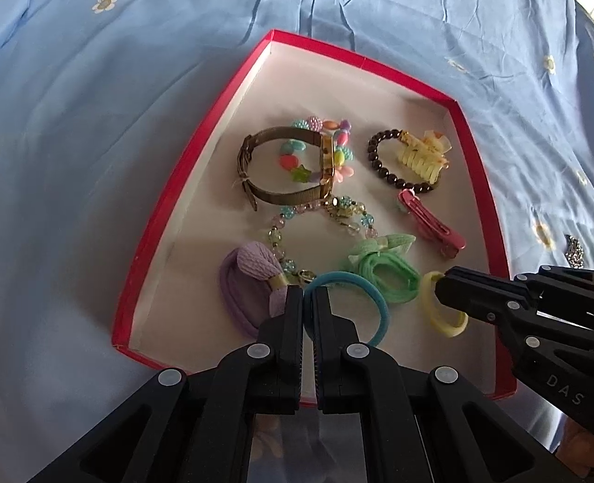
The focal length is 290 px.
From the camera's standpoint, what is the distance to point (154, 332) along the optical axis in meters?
0.12

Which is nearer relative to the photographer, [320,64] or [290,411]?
[290,411]

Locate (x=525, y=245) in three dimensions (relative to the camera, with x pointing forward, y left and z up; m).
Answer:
(0.201, -0.208, -0.008)

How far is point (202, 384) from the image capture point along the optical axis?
7.1 centimetres

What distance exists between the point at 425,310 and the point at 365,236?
0.06 metres

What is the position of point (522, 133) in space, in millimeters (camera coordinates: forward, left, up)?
(300, -328, 152)

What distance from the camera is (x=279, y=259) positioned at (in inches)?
5.87

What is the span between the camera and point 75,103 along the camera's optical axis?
18.0 centimetres

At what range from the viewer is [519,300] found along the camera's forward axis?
10.9cm

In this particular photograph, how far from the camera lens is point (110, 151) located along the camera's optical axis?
142mm

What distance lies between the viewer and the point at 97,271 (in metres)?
0.12

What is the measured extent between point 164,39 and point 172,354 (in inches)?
12.68

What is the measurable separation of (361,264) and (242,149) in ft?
0.32

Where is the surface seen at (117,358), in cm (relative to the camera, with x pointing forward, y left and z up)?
(10.4, 8.2, -5.5)

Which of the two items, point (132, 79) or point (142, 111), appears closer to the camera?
point (142, 111)

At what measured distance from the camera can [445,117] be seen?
10.08 inches

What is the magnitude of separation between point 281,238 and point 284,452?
110mm

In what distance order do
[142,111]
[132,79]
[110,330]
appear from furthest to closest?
1. [132,79]
2. [142,111]
3. [110,330]

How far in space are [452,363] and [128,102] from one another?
0.30m

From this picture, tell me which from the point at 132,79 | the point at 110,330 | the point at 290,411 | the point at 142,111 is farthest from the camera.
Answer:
the point at 132,79

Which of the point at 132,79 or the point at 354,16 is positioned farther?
the point at 354,16

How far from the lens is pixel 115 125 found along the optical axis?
16.7cm

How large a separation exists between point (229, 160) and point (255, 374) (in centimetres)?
13.4
